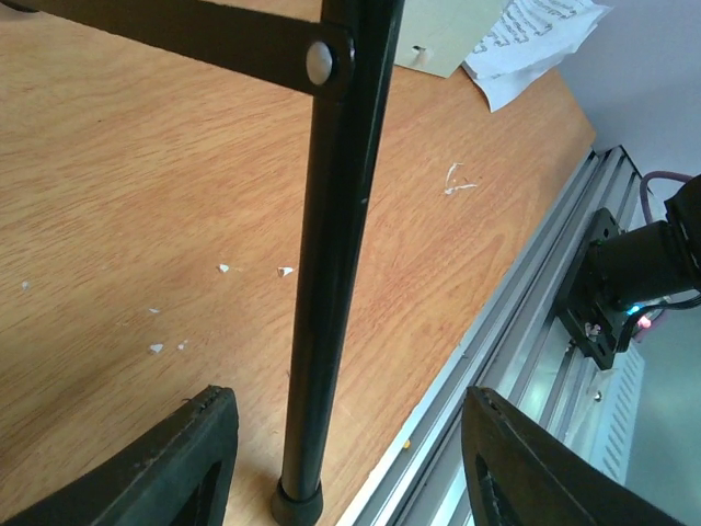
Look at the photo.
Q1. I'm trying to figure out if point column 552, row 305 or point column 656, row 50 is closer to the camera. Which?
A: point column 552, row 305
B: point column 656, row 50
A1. A: point column 552, row 305

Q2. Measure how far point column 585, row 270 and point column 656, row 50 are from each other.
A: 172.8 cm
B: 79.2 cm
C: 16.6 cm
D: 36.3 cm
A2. D: 36.3 cm

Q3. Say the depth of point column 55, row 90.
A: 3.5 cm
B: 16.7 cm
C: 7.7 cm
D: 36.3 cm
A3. B: 16.7 cm

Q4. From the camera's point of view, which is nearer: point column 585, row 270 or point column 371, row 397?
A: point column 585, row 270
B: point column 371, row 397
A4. B: point column 371, row 397

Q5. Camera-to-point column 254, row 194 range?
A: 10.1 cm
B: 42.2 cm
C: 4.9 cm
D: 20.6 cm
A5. D: 20.6 cm

